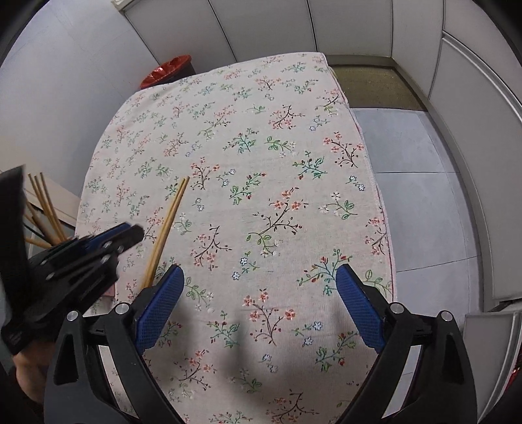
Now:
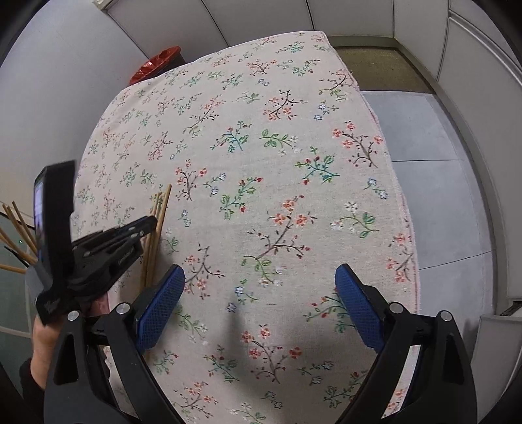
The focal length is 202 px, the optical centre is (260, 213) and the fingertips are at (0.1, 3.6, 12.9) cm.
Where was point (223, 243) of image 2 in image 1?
[232, 223]
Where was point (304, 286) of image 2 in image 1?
[297, 256]
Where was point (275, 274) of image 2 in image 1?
[274, 246]
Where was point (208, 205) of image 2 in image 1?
[220, 194]
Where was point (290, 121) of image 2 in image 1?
[290, 131]
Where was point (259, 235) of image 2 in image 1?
[262, 216]
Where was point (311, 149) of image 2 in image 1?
[305, 153]
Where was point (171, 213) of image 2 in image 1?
[186, 200]
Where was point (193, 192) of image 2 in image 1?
[207, 184]
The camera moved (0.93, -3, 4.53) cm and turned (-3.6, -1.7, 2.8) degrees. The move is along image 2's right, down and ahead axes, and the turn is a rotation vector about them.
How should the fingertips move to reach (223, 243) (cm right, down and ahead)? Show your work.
Match in image 1: (232, 223)
Lens distortion: small
Corrected for the turn = (232, 223) rotated by (3.6, 1.7, -2.8) degrees = (238, 211)
Parallax in y = 211 - 243 = -32 px
Pixels from centre = 211 - 213 = -2 px
Depth = (focal length * move down - pixels from centre * move ahead) / parallax = (202 * (-3) - (-2) * 4.53) / (-32) = (-606 - (-9.06)) / (-32) = -596.94 / (-32) = 18.7 cm
Right of the camera = (x - centre x) * depth / focal length = (223 - 260) * 18.7 / 202 = -3.4 cm
Down from the camera = (y - centre y) * depth / focal length = (243 - 213) * 18.7 / 202 = 2.8 cm
From the fingertips = (right, down, depth) - fingertips = (-3.4, 2.8, 18.7) - (0.1, 3.6, 12.9) = (-3.5, -0.8, 5.8) cm
Would the fingertips close on that exact spot? no
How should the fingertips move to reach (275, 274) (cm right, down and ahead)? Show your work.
Match in image 1: (274, 246)
Lens distortion: small
Corrected for the turn = (274, 246) rotated by (3.6, 1.7, -2.8) degrees = (281, 232)
Parallax in y = 232 - 274 = -42 px
Pixels from centre = 232 - 213 = 19 px
Depth = (focal length * move down - pixels from centre * move ahead) / parallax = (202 * (-3) - 19 * 4.53) / (-42) = (-606 - 86.07) / (-42) = -692.07 / (-42) = 16.5 cm
Right of the camera ~ 1.2 cm
Down from the camera ~ 5.2 cm
From the fingertips = (right, down, depth) - fingertips = (1.2, 5.2, 16.5) - (0.1, 3.6, 12.9) = (1.1, 1.6, 3.6) cm
Would the fingertips close on that exact spot? no
